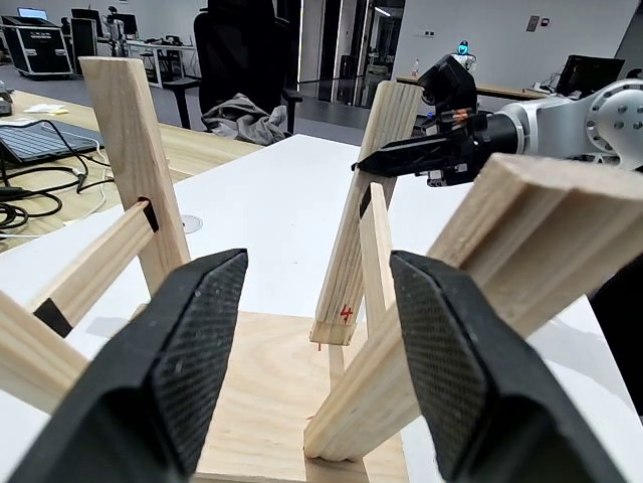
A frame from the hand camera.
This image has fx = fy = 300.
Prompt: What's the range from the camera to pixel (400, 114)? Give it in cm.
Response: approx. 23.6 cm

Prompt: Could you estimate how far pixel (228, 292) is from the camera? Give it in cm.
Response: approx. 8.7 cm

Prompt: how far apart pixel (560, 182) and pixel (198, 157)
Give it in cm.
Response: approx. 80.9 cm

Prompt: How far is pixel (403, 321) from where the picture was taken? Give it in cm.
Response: approx. 8.7 cm

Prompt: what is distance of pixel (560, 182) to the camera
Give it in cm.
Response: approx. 6.3 cm

